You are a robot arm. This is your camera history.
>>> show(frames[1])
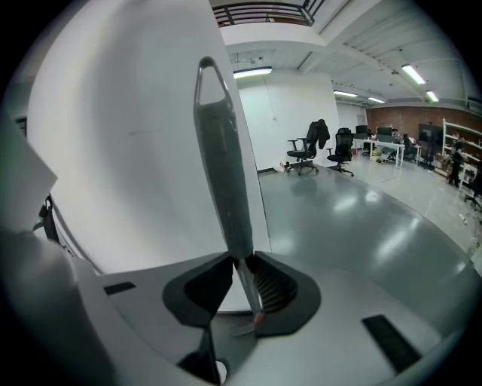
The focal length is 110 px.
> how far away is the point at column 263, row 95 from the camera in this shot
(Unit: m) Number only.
2.17
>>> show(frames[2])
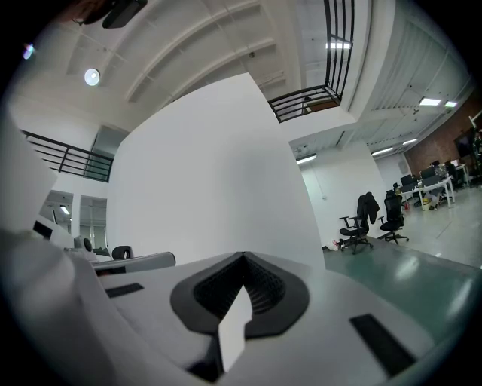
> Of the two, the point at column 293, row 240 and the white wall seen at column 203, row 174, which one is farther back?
white wall seen at column 203, row 174
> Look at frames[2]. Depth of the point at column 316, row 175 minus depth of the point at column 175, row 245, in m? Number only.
2.26
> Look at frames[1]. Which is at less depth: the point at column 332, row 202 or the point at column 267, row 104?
point at column 332, row 202
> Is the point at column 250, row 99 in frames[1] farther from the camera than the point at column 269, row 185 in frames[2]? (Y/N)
Y
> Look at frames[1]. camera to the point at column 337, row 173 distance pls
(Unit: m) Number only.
1.94
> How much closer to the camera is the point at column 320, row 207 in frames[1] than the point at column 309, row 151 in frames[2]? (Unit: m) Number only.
1.46
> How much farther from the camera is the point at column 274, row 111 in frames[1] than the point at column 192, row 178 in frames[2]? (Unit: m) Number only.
1.86
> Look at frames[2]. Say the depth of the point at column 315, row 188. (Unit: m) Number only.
2.71
